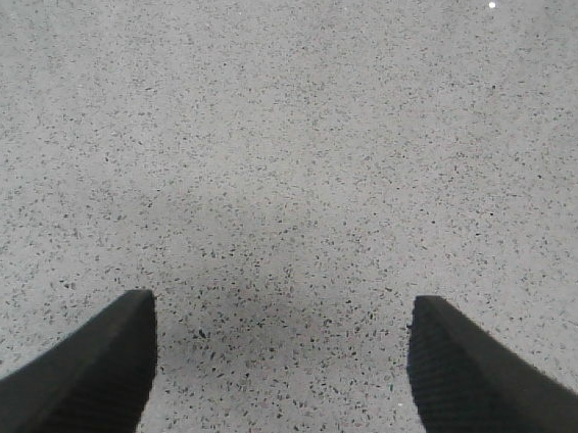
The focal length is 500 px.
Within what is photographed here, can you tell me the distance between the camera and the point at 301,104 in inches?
15.15

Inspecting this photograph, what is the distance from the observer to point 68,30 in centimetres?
41.4

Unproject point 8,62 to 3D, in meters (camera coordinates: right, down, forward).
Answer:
(-0.219, -0.120, 0.392)

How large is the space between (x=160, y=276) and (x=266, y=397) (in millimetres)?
95

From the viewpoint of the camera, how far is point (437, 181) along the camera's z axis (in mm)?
353

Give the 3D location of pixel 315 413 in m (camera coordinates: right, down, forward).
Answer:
(0.014, 0.104, 0.270)

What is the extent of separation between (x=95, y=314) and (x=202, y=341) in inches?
2.55

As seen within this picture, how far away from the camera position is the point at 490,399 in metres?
0.08

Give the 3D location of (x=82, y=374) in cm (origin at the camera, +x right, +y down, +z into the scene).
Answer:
(-3.2, 2.4, 7.9)

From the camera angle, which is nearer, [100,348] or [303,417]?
[100,348]

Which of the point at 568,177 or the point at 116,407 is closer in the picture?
the point at 116,407

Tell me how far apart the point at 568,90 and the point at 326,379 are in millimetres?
307

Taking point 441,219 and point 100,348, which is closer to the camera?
point 100,348

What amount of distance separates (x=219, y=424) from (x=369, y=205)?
0.540 feet

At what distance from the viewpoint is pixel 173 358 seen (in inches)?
11.03

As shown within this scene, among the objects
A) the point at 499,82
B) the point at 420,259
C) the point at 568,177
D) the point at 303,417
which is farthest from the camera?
the point at 499,82

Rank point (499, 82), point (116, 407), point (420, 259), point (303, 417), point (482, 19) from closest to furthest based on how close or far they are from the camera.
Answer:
point (116, 407)
point (303, 417)
point (420, 259)
point (499, 82)
point (482, 19)

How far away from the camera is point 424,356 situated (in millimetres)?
106

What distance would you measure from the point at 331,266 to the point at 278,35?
0.22 meters

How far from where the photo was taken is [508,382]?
79 mm

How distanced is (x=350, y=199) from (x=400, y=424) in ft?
0.47

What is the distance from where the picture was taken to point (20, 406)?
0.223 ft

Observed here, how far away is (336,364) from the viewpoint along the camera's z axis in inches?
11.16
